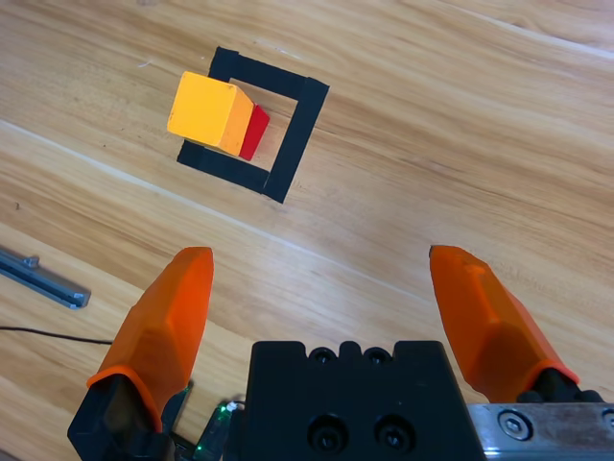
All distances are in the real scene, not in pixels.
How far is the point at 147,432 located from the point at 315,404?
4.3 cm

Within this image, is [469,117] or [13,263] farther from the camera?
[13,263]

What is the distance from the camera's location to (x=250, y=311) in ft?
1.062

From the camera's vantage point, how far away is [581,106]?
0.903 feet

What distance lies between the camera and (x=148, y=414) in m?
0.089

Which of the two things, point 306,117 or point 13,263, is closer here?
point 306,117

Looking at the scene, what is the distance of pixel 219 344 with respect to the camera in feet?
1.081

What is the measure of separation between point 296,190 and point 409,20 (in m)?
0.159

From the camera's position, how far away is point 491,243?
0.291 m

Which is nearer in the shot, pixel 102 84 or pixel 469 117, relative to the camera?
pixel 469 117

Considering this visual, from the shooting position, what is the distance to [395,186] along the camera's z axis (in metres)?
0.300

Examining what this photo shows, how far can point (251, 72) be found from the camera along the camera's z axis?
1.028 feet

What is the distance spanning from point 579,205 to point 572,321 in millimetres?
88

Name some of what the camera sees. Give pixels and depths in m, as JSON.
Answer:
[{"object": "yellow cube", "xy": [203, 111], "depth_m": 0.238}]

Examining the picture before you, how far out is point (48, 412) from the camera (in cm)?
35.9

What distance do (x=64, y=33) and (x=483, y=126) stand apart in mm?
373

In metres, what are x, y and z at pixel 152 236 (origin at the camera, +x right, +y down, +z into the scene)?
(-0.138, -0.002, 0.335)

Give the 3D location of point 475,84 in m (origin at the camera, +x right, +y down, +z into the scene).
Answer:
(0.129, -0.118, 0.286)
